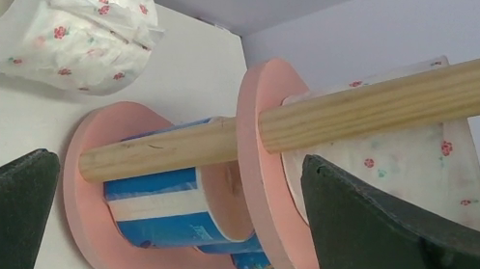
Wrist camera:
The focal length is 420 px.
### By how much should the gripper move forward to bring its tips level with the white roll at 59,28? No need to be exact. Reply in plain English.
6 inches from the fingertips.

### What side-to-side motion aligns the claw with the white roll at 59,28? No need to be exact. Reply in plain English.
3 inches to the left, approximately.

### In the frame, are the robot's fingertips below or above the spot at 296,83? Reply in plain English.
In the frame, the robot's fingertips are below the spot at 296,83.

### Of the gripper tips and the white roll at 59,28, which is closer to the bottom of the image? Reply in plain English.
The gripper tips are closer to the bottom edge than the white roll at 59,28.

